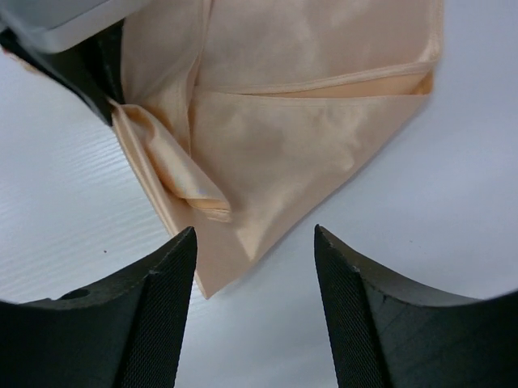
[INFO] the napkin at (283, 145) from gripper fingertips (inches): 4.4
